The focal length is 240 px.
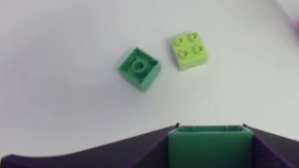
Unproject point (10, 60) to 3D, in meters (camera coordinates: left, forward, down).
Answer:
(0.199, 0.298, -0.028)

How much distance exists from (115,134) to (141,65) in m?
0.076

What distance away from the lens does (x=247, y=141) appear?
0.083 meters

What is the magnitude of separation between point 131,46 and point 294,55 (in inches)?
7.60

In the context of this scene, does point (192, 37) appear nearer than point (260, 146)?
No

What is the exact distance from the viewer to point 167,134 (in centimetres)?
9.0

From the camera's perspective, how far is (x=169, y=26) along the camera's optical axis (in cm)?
28.1

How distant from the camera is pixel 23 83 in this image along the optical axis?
0.923ft

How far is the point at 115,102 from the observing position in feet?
0.842

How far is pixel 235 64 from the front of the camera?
254 millimetres

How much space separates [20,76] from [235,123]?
268mm

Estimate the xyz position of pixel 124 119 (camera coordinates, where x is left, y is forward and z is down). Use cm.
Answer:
(2.7, 24.9, 3.7)

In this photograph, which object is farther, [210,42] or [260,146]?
[210,42]

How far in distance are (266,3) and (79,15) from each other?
24.8cm

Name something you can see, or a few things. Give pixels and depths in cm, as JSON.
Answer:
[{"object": "green brick", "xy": [209, 153], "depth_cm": 8.6}]

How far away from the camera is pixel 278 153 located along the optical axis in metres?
0.057

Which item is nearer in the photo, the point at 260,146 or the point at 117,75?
the point at 260,146

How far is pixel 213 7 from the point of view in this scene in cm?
28.4
